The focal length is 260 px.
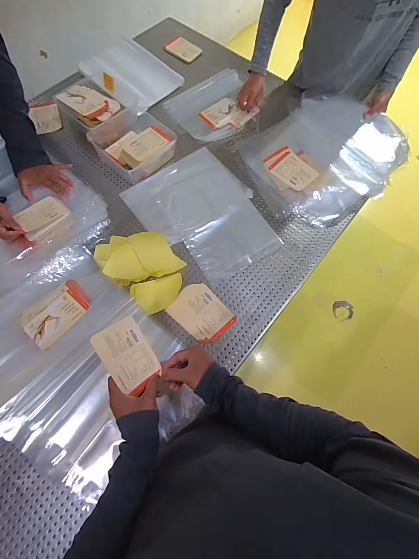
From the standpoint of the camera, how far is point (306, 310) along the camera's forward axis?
1480 mm

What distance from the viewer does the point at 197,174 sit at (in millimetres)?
781

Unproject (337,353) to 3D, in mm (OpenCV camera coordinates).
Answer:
(709, 409, 1438)

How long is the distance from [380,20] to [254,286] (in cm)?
78.2

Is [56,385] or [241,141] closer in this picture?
[56,385]

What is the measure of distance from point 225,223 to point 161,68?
2.269 feet

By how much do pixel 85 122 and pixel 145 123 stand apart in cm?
18.4

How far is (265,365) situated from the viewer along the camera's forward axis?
4.491 feet

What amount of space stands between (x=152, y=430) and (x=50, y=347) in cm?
30.6

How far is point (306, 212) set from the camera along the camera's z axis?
735 millimetres

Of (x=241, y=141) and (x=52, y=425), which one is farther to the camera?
(x=241, y=141)

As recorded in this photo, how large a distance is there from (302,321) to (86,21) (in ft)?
6.451

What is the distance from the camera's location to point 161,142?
2.471 feet

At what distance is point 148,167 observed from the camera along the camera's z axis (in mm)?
749

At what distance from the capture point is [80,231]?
0.678 m

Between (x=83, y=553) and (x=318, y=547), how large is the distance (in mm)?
303

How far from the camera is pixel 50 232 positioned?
0.663 meters

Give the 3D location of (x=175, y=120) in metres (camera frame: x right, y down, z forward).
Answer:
(-0.112, -0.528, 0.862)

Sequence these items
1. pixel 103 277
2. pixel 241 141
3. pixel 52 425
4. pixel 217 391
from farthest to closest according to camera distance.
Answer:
1. pixel 241 141
2. pixel 103 277
3. pixel 52 425
4. pixel 217 391

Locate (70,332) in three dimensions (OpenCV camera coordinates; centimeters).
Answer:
(-30.8, 11.8, 57.6)

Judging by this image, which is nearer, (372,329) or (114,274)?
(114,274)

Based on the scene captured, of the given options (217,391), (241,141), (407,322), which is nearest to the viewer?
(217,391)

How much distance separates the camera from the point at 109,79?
83.4 cm
